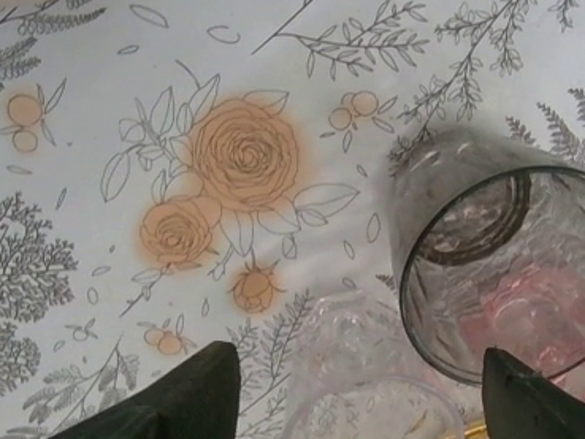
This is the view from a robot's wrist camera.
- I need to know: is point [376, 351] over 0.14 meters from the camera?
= Yep.
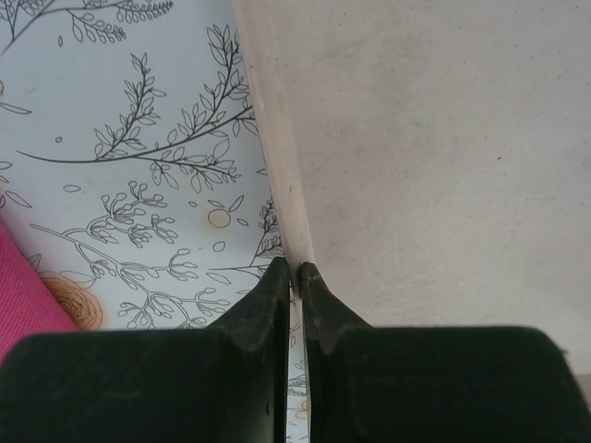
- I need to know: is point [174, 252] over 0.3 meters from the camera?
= Nope.
